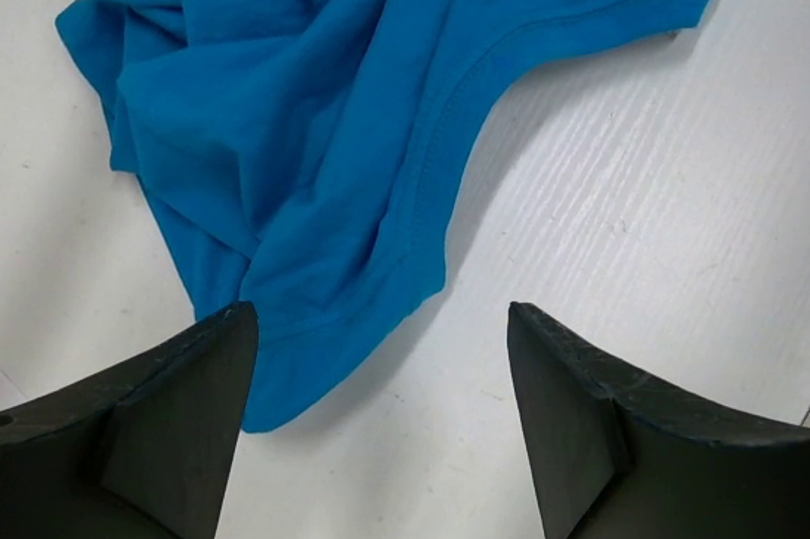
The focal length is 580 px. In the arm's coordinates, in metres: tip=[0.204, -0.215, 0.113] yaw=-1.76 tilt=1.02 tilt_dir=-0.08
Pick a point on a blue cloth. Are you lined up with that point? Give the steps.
Blue cloth: at (299, 55)
Spot straight below the gripper: (431, 316)
Error right in the picture ~ -0.040 m
Error up in the picture ~ 0.097 m
Picture right, in the arm's axes = (cos(yaw), sin(yaw)) = (cos(-1.76), sin(-1.76)) = (-0.188, -0.982)
Picture up, in the arm's axes = (-sin(yaw), cos(yaw)) = (0.982, -0.188)
Move = error right * picture right + error up * picture up = -0.040 * (-0.188, -0.982) + 0.097 * (0.982, -0.188) = (0.103, 0.021) m
Target = tip + move = (0.204, -0.215) + (0.103, 0.021) = (0.307, -0.194) m
Length of the move = sqrt(0.103**2 + 0.021**2) = 0.105 m
Lined up (within 0.02 m)? 0.105 >= 0.02, so no
